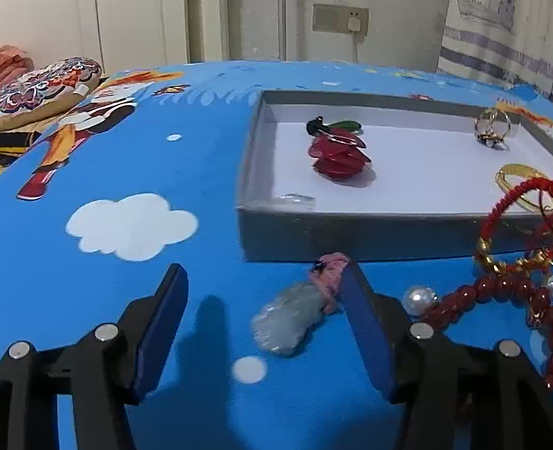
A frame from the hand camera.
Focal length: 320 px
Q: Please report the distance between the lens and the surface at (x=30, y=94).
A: Its depth is about 52.8 centimeters.
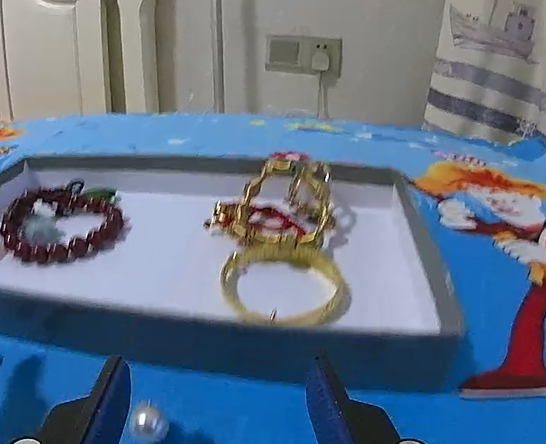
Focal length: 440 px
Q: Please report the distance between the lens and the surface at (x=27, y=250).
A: Its depth is about 22.2 centimeters.
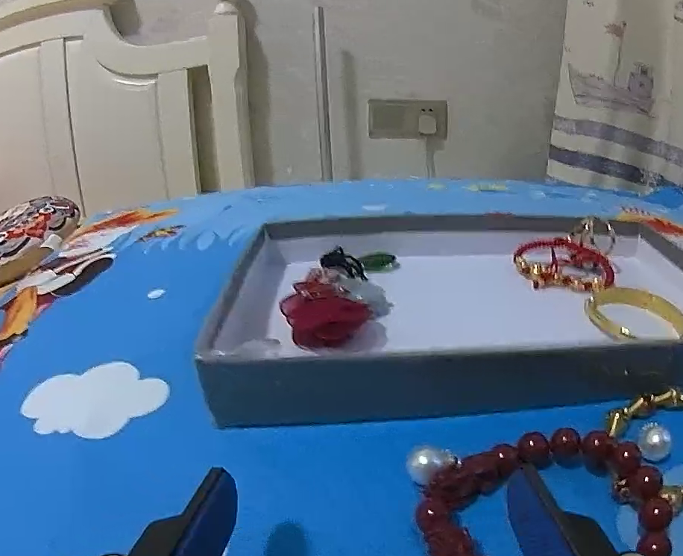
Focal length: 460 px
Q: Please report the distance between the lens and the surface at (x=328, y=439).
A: Its depth is about 16.5 centimeters.
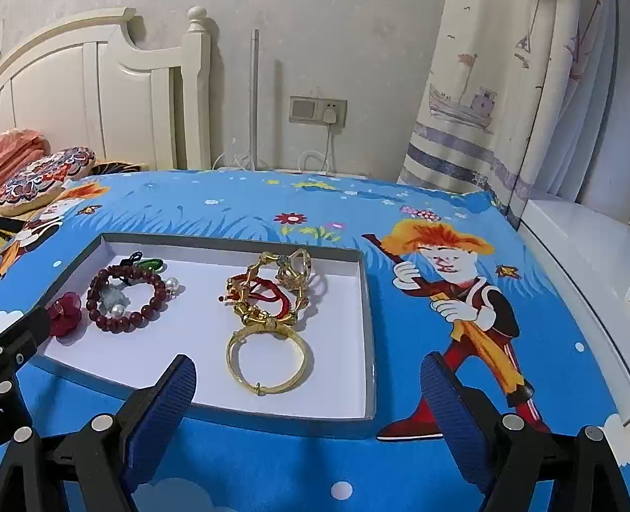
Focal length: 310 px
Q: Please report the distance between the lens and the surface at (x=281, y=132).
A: Its depth is about 94.9 centimeters.
